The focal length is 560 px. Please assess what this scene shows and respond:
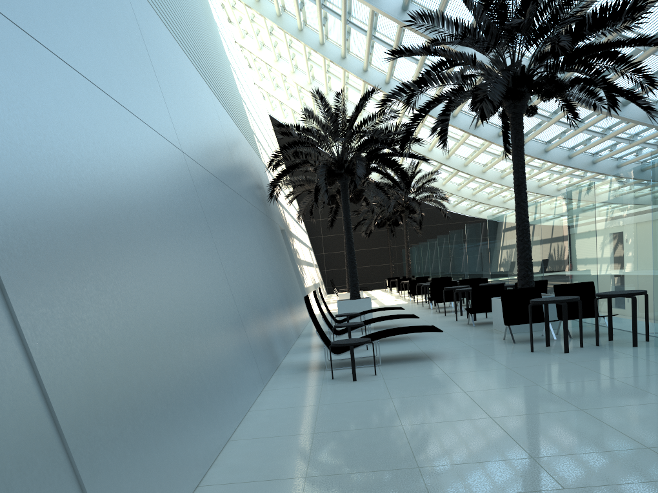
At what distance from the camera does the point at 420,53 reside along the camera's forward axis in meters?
11.1

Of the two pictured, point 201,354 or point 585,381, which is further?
point 585,381

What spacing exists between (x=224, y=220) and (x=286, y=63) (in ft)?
72.3

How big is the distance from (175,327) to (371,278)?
121ft

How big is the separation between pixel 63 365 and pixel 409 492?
2198mm

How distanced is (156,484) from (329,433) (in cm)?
202

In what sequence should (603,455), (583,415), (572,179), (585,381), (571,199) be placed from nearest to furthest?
(603,455) < (583,415) < (585,381) < (571,199) < (572,179)

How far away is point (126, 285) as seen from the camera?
13.2 ft

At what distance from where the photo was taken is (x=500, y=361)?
774 centimetres

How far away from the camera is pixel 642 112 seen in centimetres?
1675

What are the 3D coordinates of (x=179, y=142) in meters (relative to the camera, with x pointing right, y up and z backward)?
(-1.94, 1.32, -7.70)

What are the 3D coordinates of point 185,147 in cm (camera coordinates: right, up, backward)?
(-194, 131, -797)

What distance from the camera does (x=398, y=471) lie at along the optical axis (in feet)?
12.5

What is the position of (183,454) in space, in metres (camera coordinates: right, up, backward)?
(-1.05, -1.48, -3.85)

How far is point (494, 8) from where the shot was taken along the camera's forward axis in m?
11.5

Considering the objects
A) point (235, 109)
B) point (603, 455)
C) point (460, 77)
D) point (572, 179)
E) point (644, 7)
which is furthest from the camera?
point (572, 179)

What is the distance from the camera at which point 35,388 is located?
2.52 meters

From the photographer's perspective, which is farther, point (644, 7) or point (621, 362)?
point (644, 7)

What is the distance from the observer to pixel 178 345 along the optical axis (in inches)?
183

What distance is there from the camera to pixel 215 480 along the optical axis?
398 cm

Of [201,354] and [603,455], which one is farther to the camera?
[201,354]

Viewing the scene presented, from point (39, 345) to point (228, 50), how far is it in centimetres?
2150

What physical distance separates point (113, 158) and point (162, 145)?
194 centimetres
